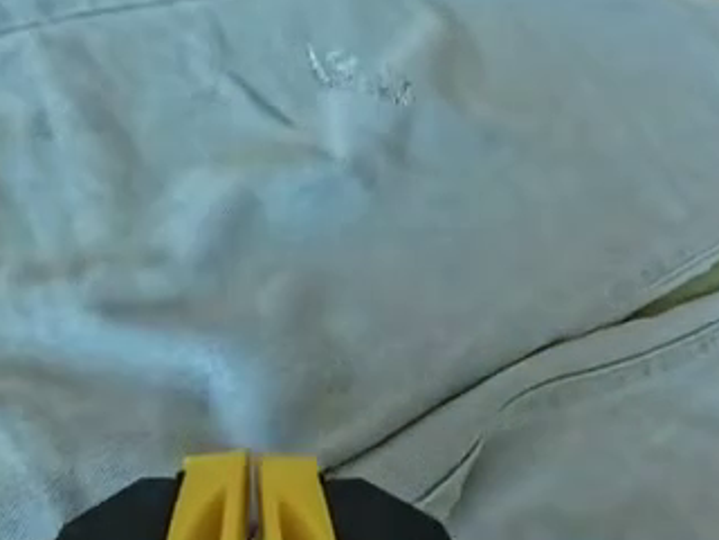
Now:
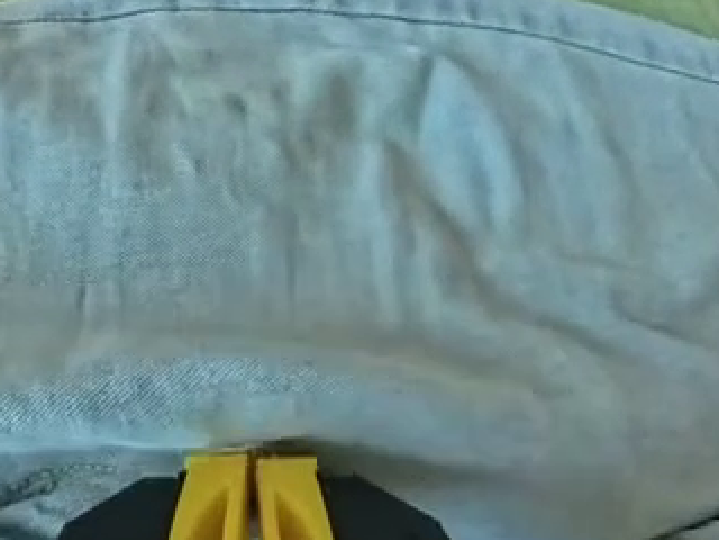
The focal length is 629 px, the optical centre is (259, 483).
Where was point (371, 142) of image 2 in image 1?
out of view
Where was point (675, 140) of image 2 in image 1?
[192, 78]
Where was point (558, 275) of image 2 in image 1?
[19, 304]
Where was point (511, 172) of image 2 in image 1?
out of view
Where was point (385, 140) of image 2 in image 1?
out of view
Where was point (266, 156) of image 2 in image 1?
out of view
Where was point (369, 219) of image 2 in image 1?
out of view
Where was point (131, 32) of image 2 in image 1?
out of view
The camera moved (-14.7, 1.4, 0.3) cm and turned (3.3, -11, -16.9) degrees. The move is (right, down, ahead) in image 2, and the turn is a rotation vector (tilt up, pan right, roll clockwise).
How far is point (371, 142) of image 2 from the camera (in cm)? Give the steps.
Same point in image 1: out of view, so can't triangulate
Depth ~ 23.6 cm
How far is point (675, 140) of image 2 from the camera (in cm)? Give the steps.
Same point in image 1: (192, 78)
Lens distortion: too large to triangulate
Depth ~ 26.1 cm
